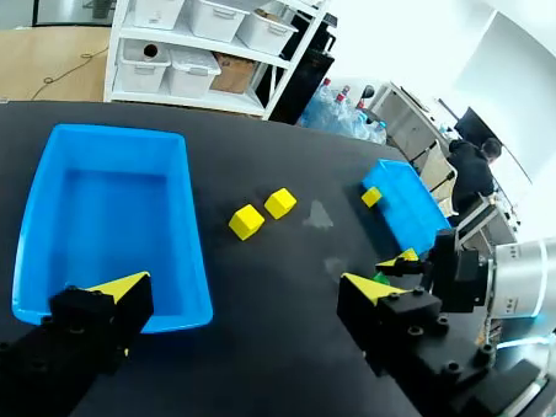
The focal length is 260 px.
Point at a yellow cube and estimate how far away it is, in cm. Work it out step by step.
Location: (247, 220)
Edge pixels: (235, 232), (256, 211)
Apparent size = √((256 − 235)² + (232 − 211)²) = 30 px
Physical size ≈ 4.0 cm
Depth = focal length × physical size / apparent size = 260 × 4.0 / 30 = 34.7 cm
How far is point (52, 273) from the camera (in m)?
0.20
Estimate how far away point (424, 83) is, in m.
2.37
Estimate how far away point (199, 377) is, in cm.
20.3
